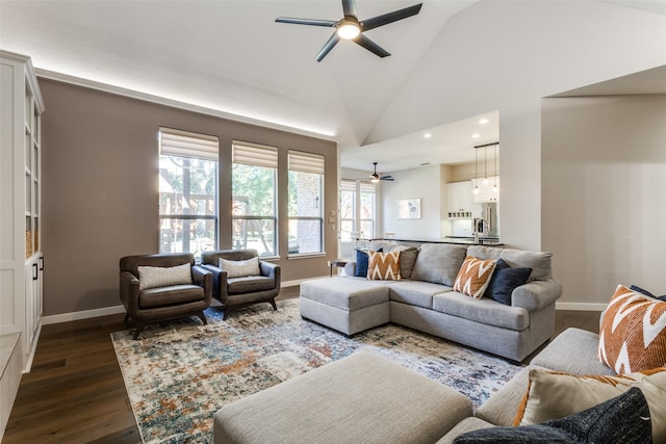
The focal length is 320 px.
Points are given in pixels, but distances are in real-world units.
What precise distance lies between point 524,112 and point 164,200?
524cm

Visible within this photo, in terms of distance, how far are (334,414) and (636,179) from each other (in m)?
5.12

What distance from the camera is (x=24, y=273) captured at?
8.43ft

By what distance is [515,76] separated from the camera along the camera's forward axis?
443cm

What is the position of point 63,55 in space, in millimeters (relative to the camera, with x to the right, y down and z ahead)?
(-3035, -1879, 3564)

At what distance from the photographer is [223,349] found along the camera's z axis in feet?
9.68

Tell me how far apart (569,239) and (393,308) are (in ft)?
9.31

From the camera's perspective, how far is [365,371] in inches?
63.9

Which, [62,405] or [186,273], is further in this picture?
[186,273]

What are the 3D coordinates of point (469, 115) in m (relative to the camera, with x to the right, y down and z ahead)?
(2.11, -1.64, 4.87)

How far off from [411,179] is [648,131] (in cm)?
535

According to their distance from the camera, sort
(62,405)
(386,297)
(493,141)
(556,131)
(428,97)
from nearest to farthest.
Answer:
(62,405), (386,297), (556,131), (428,97), (493,141)

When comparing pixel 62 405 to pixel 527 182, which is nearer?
pixel 62 405

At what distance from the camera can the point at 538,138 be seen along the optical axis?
4.36m

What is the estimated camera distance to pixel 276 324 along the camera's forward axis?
143 inches

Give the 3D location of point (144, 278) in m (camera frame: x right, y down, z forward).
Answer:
(-2.11, 0.63, 3.52)

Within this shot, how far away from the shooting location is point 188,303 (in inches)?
138

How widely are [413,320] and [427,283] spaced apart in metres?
0.54

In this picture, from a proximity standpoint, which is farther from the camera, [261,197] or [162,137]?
[261,197]

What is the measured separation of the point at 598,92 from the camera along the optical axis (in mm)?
4027

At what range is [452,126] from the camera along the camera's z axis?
17.3ft

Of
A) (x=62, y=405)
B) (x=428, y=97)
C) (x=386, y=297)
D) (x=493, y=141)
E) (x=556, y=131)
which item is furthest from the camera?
(x=493, y=141)

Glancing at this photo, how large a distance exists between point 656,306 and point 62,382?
3.78m
